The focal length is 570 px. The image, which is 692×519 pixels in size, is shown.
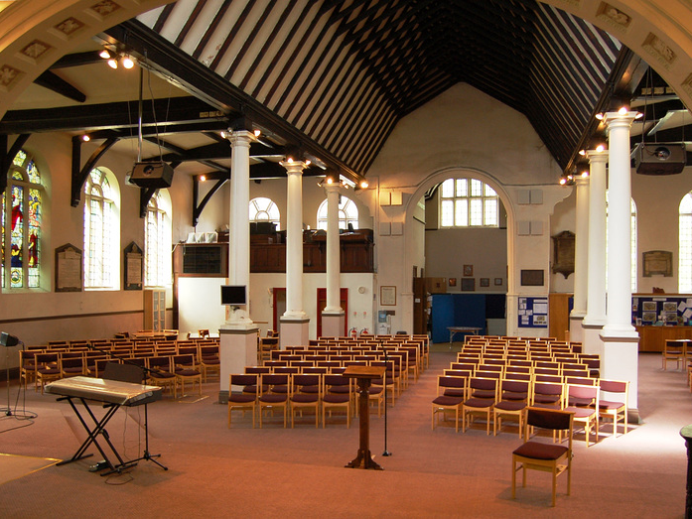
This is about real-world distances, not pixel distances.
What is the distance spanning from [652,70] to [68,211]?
14227 mm

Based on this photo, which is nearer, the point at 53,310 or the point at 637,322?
the point at 53,310

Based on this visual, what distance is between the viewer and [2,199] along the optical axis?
1356cm

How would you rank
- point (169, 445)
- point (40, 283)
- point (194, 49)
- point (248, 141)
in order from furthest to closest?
point (40, 283) → point (248, 141) → point (194, 49) → point (169, 445)

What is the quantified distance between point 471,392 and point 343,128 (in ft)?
30.9

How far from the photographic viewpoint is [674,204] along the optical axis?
19454 mm

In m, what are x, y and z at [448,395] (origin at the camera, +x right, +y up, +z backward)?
(1.56, -2.08, -8.67)

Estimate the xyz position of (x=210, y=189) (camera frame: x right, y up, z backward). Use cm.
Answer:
(-521, 272, -2190)

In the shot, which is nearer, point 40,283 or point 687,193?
point 40,283

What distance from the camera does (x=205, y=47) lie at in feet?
29.1

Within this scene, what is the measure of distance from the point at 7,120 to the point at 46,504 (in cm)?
1035

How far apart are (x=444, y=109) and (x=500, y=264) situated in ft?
22.8

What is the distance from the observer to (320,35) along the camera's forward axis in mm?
11634

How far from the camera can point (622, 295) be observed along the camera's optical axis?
9.11 m

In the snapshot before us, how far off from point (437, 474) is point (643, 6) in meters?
4.53

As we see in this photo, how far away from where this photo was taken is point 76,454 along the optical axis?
6.08 metres

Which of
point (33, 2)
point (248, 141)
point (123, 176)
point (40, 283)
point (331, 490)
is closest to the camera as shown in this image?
point (33, 2)

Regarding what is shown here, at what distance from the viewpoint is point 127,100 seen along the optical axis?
12098mm

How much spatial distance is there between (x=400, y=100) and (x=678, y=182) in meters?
9.97

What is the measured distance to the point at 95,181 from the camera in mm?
17098

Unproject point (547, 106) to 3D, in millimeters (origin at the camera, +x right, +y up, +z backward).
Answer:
(5356, 4064, -15072)

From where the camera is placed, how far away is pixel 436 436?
7954mm

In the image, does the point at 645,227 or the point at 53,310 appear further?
the point at 645,227
